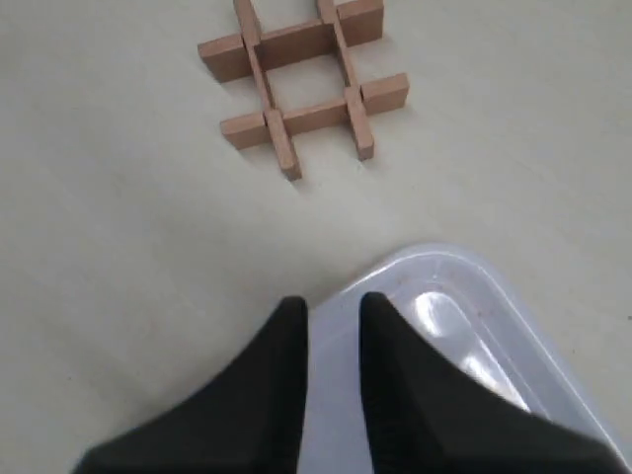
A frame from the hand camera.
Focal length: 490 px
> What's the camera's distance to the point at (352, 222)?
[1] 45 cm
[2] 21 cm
[2] 21 cm
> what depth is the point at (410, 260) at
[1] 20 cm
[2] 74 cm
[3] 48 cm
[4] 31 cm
[1] 20 cm
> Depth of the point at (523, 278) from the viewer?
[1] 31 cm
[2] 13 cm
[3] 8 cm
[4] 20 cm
[4] 20 cm
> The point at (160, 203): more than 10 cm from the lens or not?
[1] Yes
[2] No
[1] Yes
